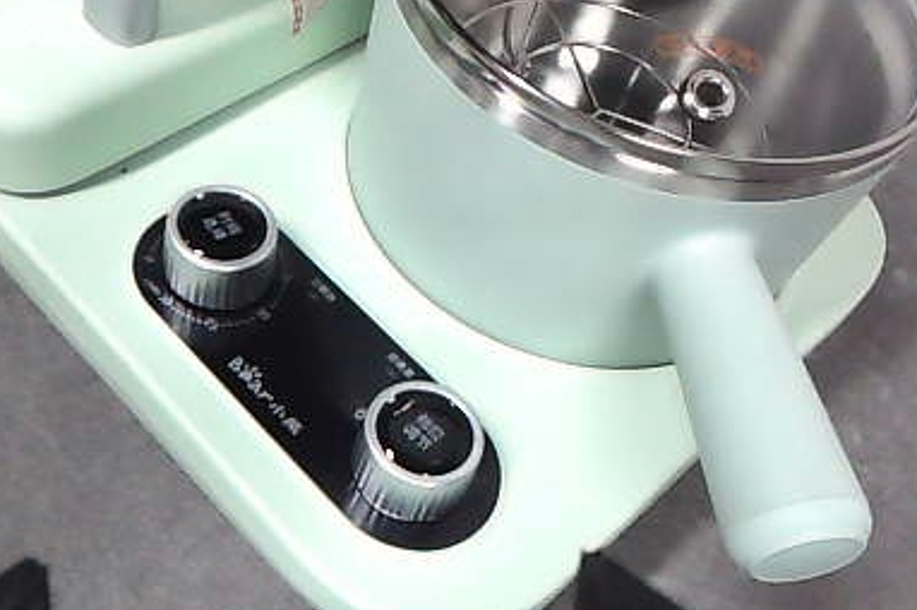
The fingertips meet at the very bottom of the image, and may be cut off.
Question: Find the gripper displacement, left-right and up-down in the camera view, that aligns it with the uncovered mint-green cylindrical steamer pot at pixel <610, 138>.
a) right by 7.2 cm, up by 2.1 cm b) right by 7.2 cm, down by 2.1 cm c) left by 7.2 cm, up by 2.1 cm d) left by 7.2 cm, down by 2.1 cm
Answer: a)

Question: I need the approach-axis distance from the fingertips to the uncovered mint-green cylindrical steamer pot at pixel <610, 138>.
a) 15.7 cm b) 30.1 cm
Answer: a)

